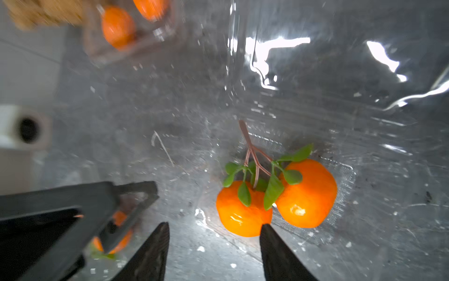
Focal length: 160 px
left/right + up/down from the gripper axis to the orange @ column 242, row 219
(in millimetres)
right by 26 mm, down by 51 mm
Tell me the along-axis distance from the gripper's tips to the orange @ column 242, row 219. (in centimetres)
4.9 cm
